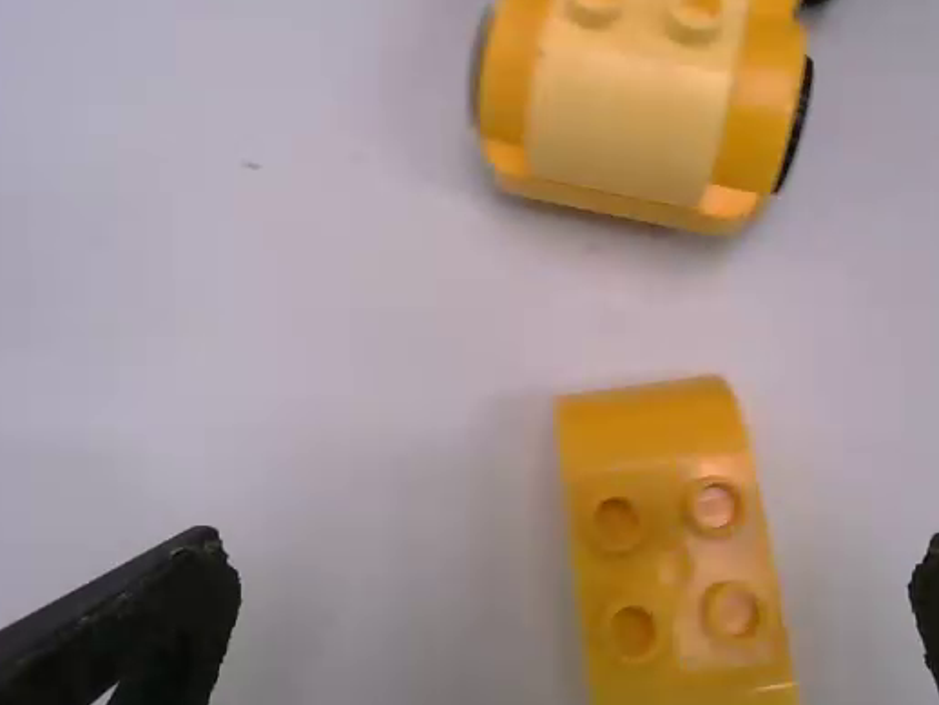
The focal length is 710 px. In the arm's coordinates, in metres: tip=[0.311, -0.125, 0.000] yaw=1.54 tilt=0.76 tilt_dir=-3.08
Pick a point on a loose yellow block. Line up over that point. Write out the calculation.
Loose yellow block: at (675, 560)
Going straight down, the gripper lands at: (581, 566)
Error right in the picture ≈ 0.014 m
Error up in the picture ≈ 0.001 m
Picture right, in the arm's axes = (cos(yaw), sin(yaw)) = (cos(1.54), sin(1.54)) = (0.031, 1.000)
Picture up, in the arm's axes = (-sin(yaw), cos(yaw)) = (-1.000, 0.031)
Move = error right × picture right + error up × picture up = 0.014 × (0.031, 1.000) + 0.001 × (-1.000, 0.031) = (-0.001, 0.014) m
Target = tip + move = (0.311, -0.125) + (-0.001, 0.014) = (0.310, -0.111) m
Length of the move = √((-0.001)² + 0.014²) = 0.014 m
Lined up to begin with (within 0.02 m)? 0.014 < 0.02, so yes
